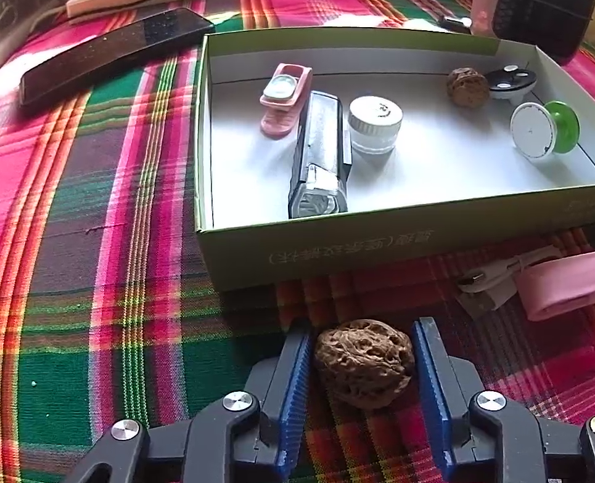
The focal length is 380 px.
Can you measure the black stapler-like bar located at (319, 153) to the spot at (269, 251)? Use cm. Answer in JSON.
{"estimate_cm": 4.6}
From the white jar located at (375, 122), how far is the open green box located at (338, 245)? Use cm. Answer in JSON.
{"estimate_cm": 7.6}
Which one is deeper in the image, the white jar located at (375, 122) or the walnut located at (364, 362)? Answer in JSON.
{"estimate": "white jar"}
Can you tell how far the spot at (269, 251) is from the camera? Use cm. Answer in JSON.
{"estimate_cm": 12.2}
